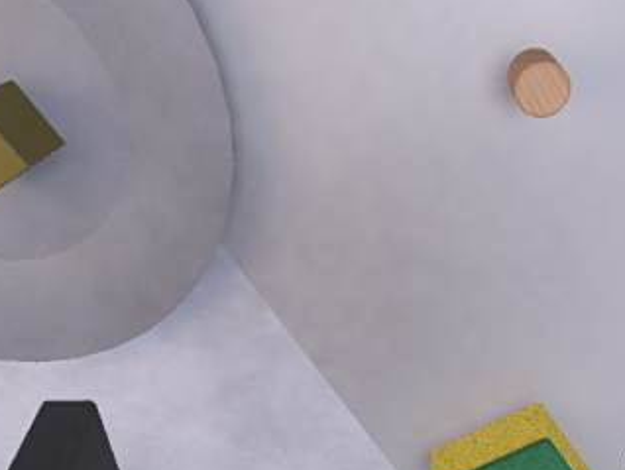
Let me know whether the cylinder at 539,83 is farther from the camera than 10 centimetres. Yes.
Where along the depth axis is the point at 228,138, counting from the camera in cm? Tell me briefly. Close to 30.6 centimetres.
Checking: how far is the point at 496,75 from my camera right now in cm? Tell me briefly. 29.3 centimetres.
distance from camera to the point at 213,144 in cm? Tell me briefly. It's roughly 31.0 centimetres from the lens.
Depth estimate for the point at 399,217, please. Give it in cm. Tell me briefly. Somewhere near 32.7 centimetres.
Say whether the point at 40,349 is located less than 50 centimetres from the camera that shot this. Yes.
